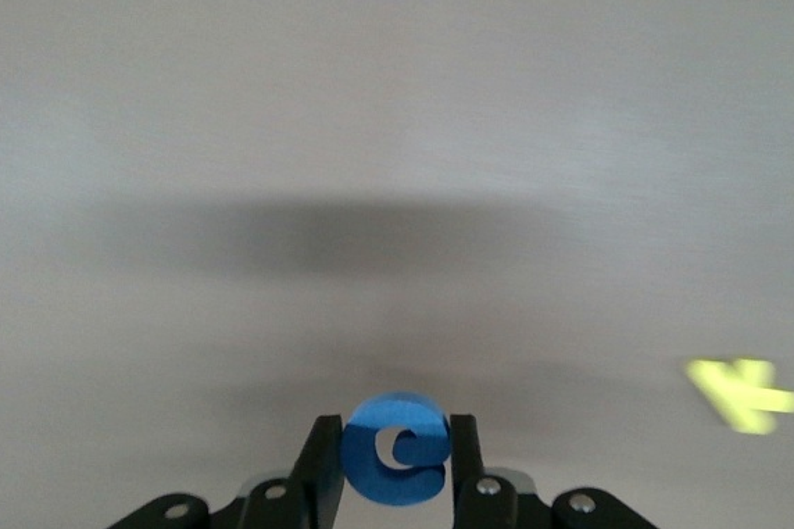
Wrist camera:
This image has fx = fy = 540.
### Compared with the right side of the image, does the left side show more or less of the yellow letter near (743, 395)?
less

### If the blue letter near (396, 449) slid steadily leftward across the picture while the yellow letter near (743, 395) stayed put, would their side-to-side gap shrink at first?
no

